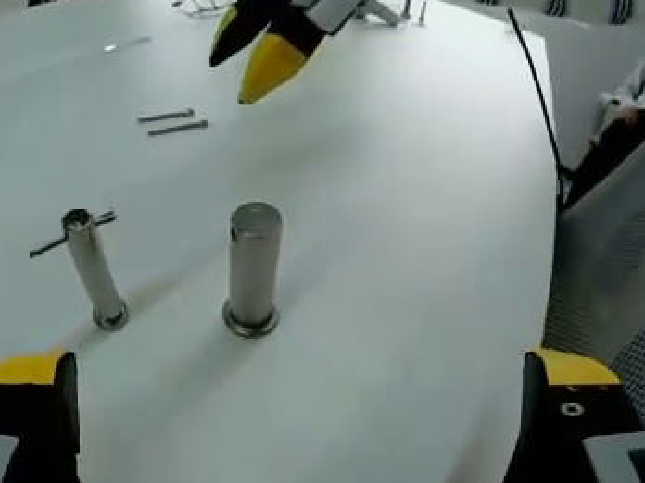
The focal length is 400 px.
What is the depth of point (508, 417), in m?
0.14
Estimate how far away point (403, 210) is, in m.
0.27
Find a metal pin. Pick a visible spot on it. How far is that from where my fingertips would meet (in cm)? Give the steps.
Where the fingertips would meet: at (304, 372), depth ≈ 11.6 cm
Metal pin: at (256, 224), depth ≈ 14.2 cm
Forward = object depth - fingertip depth = 14.2 - 11.6 = 2.6 cm
Right of the fingertips ≈ -1.7 cm
Down from the fingertips ≈ -4.5 cm
Total distance = √(forward² + right² + down²) = √(2.6² + (-1.7)² + (-4.5)²) = 5.5 cm
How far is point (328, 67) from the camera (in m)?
0.50
